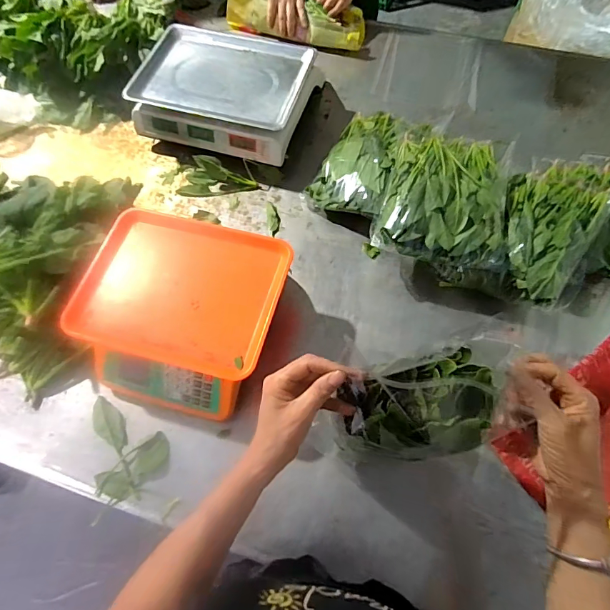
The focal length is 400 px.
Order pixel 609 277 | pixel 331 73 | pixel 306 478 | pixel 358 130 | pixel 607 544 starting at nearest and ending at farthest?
1. pixel 607 544
2. pixel 306 478
3. pixel 609 277
4. pixel 358 130
5. pixel 331 73

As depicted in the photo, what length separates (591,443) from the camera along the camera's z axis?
13.78 inches

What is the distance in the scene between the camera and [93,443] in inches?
24.49

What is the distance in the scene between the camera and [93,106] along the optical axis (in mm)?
921

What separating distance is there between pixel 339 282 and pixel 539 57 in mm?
794

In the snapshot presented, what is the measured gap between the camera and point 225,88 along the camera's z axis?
81.4 cm

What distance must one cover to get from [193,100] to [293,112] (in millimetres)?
203

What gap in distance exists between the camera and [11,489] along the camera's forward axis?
1.235 metres

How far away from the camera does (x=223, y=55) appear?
2.807 ft

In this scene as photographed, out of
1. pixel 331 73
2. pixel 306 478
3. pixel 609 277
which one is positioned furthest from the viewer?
pixel 331 73

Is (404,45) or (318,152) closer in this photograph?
(318,152)

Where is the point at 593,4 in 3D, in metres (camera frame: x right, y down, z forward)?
(1.065, -1.110, 1.474)

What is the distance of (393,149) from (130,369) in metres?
0.600

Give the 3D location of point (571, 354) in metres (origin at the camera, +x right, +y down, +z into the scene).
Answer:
(0.462, 0.086, 0.692)

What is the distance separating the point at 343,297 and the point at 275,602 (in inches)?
18.78

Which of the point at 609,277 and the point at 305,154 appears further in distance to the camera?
the point at 305,154

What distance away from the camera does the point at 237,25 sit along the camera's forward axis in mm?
1047

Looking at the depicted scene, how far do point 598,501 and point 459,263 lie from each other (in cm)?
38.2

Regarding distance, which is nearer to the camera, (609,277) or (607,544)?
(607,544)

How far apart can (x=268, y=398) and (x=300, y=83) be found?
0.682m

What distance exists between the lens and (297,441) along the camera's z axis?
375mm

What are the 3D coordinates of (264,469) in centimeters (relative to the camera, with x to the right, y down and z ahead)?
(-3.8, 15.4, 37.4)

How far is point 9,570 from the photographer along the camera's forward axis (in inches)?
48.45
